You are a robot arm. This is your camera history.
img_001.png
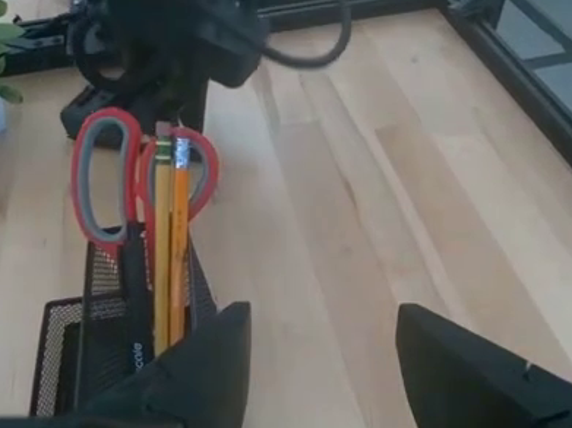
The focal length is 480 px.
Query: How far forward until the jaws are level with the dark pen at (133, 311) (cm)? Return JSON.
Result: {"result_cm": 12.9}
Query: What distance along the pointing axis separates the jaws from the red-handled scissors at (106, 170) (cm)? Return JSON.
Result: {"result_cm": 33.1}
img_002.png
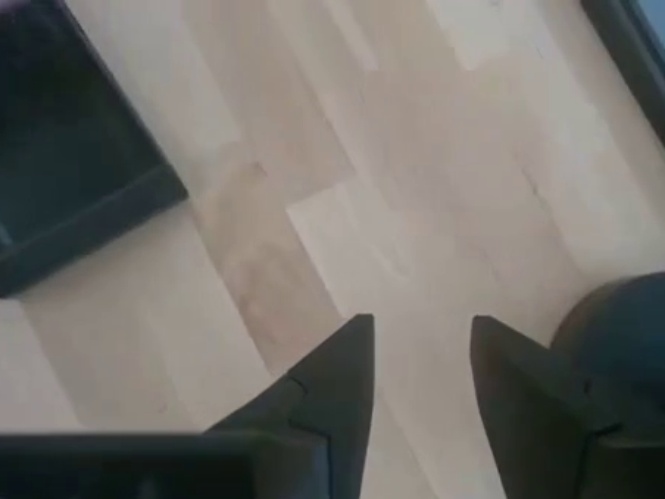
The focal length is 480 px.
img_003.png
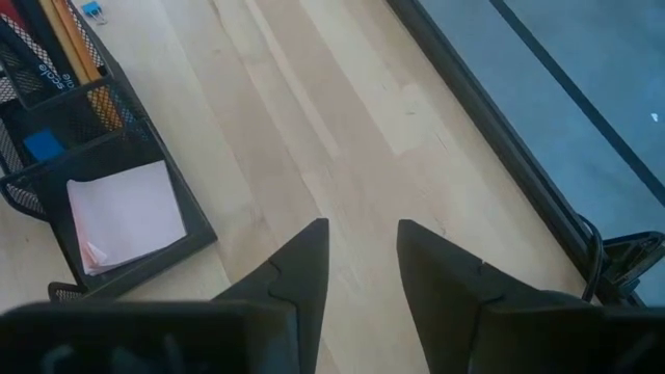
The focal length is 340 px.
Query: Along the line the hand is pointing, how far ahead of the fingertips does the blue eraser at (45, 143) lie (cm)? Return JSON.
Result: {"result_cm": 16.7}
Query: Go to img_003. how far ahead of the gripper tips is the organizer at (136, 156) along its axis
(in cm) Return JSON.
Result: {"result_cm": 17.2}
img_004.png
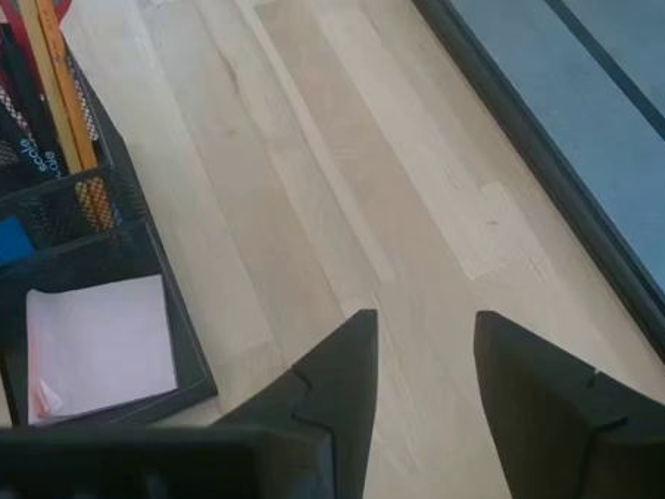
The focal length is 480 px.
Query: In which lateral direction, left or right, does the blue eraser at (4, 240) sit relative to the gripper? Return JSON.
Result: {"result": "left"}
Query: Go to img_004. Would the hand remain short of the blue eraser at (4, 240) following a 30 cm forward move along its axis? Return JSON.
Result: {"result": false}
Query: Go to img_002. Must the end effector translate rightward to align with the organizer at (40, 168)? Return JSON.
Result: {"result": false}
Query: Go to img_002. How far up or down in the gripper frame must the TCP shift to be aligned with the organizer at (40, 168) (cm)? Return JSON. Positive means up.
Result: {"up_cm": 1.4}
